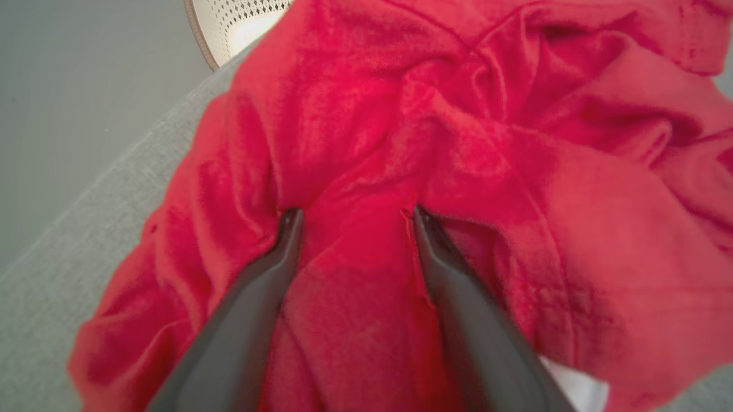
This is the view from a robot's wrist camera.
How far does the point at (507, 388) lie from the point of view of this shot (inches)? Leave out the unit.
2.0
